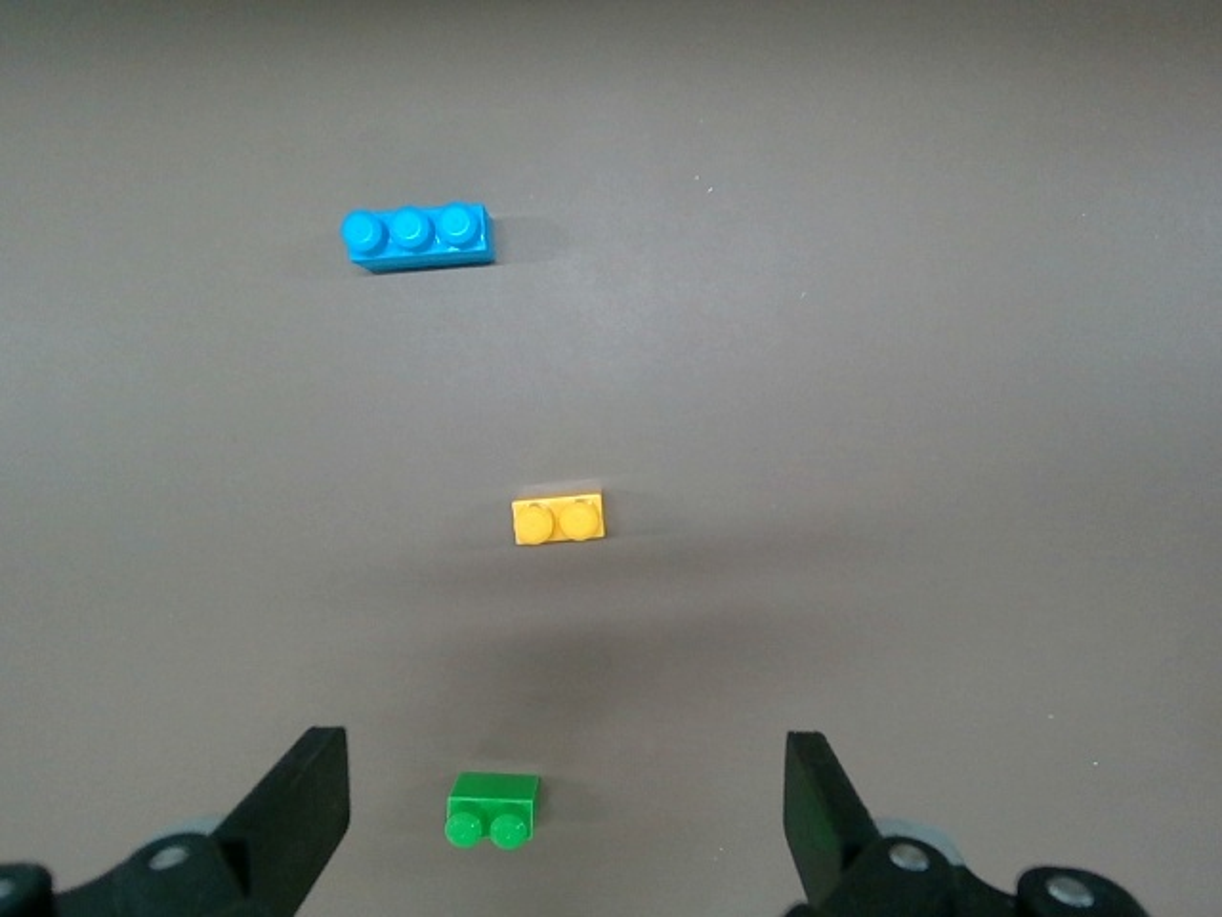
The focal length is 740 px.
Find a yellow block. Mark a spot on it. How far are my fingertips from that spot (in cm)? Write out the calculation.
Where the fingertips would meet: pixel (570, 746), depth ≈ 16.4 cm
Yellow block: pixel (545, 520), depth ≈ 51.0 cm
Ahead = object depth - fingertip depth = 51.0 - 16.4 = 34.6 cm
Right of the fingertips ≈ -3.9 cm
Down from the fingertips ≈ -2.5 cm
Distance = √(ahead² + right² + down²) = √(34.6² + (-3.9)² + (-2.5)²) = 34.9 cm
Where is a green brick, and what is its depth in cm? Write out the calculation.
Pixel: (489, 803)
Opposite edges: (448, 808), (534, 812)
Size in pixels = √((534 - 448)² + (812 - 808)²) = 86 px
Physical size ≈ 6.2 cm
Distance from the camera = focal length × physical size / size in pixels = 740 × 6.2 / 86 = 53.3 cm
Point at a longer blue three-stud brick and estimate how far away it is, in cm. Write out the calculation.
Pixel: (409, 237)
Opposite edges: (347, 243), (491, 231)
Size in pixels = √((491 - 347)² + (243 - 231)²) = 144 px
Physical size ≈ 9.5 cm
Distance from the camera = focal length × physical size / size in pixels = 740 × 9.5 / 144 = 48.8 cm
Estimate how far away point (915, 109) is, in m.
0.525
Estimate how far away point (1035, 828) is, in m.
0.583
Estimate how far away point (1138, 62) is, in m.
0.522
